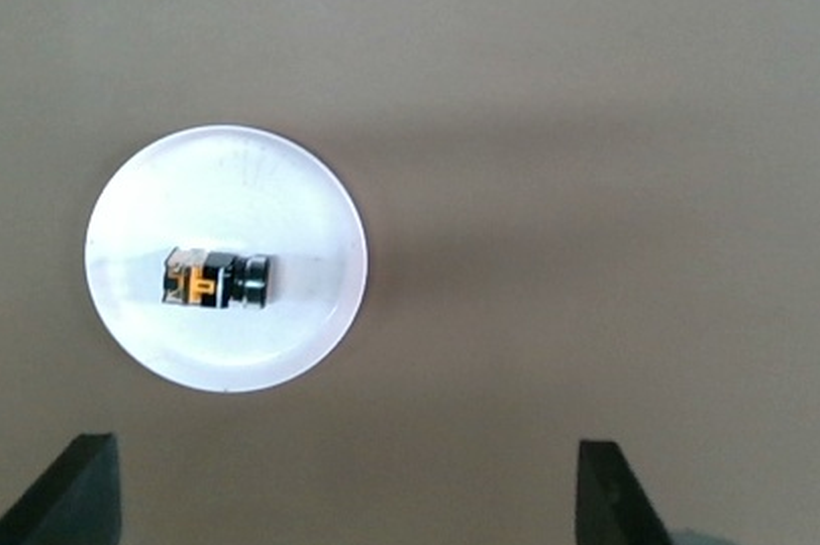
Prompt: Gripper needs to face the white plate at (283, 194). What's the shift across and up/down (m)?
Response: Left by 0.069 m and up by 0.004 m.

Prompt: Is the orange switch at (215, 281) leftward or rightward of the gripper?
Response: Left.

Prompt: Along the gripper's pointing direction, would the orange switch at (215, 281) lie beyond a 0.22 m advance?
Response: Yes.

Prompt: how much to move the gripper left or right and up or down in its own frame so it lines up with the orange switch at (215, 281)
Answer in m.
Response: Left by 0.109 m and down by 0.048 m.

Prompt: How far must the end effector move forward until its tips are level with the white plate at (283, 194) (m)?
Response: Approximately 0.368 m.

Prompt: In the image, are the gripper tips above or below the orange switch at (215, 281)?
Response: Below.

